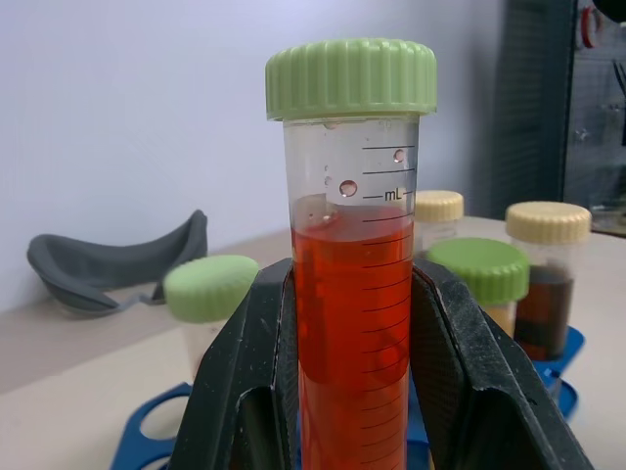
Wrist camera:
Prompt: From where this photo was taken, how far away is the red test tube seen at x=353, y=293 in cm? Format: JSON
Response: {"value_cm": 7.5}

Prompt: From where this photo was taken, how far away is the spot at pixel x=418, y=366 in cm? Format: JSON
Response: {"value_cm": 8.3}

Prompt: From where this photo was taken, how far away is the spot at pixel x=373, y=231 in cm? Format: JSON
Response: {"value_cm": 7.3}

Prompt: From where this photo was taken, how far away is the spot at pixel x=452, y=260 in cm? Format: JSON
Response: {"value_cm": 13.5}

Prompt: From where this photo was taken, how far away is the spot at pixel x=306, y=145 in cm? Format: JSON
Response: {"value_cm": 7.3}

